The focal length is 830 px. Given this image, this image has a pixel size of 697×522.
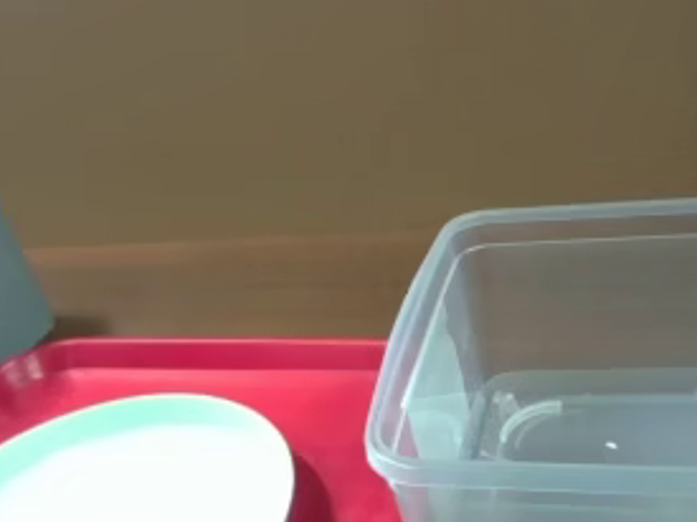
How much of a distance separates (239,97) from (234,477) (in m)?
0.335

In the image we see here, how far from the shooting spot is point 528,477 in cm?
23.0

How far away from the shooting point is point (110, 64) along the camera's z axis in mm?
647

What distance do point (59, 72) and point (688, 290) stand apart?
512mm

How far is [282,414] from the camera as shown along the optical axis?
44.0 cm

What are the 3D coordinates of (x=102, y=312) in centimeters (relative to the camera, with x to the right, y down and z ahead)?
(-17.6, 3.7, 60.4)

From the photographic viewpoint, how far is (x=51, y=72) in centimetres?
66.4

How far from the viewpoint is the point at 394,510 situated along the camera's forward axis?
14.11 inches

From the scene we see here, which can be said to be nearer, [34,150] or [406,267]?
[406,267]

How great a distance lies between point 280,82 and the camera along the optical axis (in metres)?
0.614

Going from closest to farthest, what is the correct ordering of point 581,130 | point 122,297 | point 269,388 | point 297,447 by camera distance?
point 297,447, point 269,388, point 581,130, point 122,297

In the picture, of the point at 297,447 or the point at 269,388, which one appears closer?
the point at 297,447

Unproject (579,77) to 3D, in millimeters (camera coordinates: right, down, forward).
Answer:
(158, -125, 552)

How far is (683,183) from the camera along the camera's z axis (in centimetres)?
56.5

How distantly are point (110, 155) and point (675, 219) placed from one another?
0.483 meters

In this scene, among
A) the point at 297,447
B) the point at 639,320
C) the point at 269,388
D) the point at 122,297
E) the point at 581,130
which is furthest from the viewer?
the point at 122,297

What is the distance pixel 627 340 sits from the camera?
380 mm

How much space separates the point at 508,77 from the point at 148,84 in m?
0.277

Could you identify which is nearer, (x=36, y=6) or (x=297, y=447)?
(x=297, y=447)

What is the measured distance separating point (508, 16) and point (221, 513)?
0.368 metres

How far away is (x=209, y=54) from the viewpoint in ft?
2.033

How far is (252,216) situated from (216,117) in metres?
0.085

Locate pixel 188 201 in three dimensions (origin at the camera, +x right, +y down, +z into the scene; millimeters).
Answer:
(-130, -49, 685)
